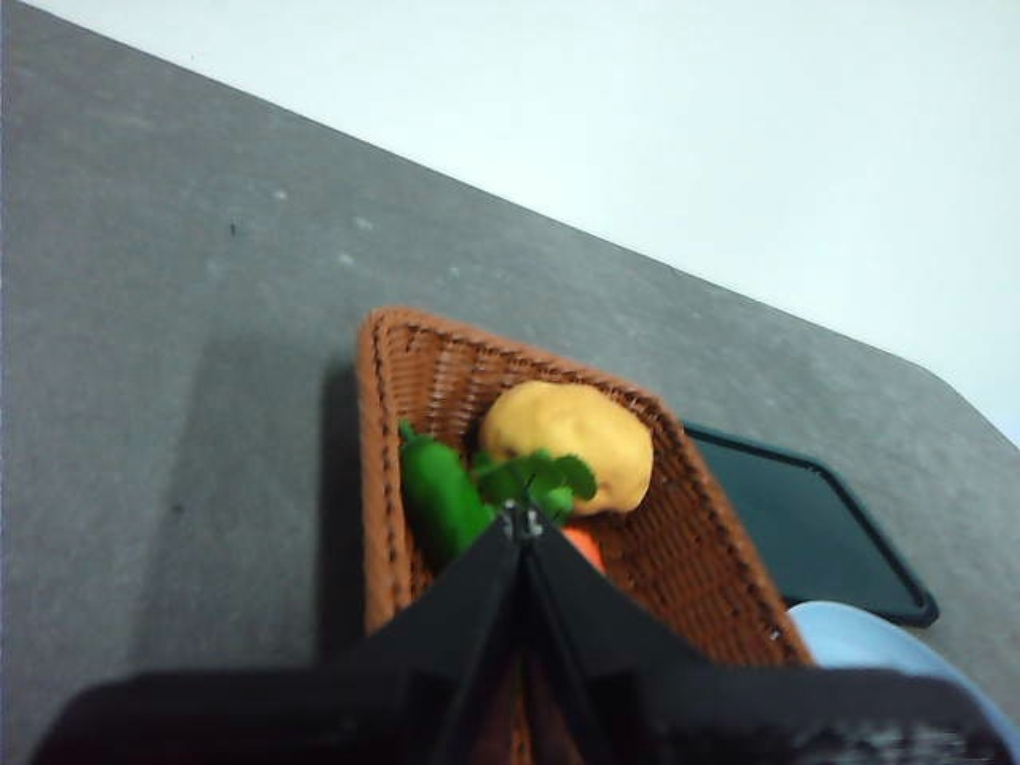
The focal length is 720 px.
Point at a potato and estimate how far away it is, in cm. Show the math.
Position in the image: (568, 445)
Edges: (500, 394), (645, 493)
Apparent span = √((645 - 500)² + (493 - 394)²) = 176 px
True span ≈ 9.0 cm
Distance from the camera = focal length · true span / apparent span = 720 · 9.0 / 176 = 36.8 cm
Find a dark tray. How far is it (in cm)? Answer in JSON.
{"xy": [812, 534], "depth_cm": 52.6}
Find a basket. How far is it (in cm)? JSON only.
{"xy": [391, 477], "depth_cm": 27.9}
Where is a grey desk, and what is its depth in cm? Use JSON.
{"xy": [176, 319], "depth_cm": 37.8}
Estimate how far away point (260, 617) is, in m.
0.267
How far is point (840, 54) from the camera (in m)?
0.791
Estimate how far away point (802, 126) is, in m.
0.839
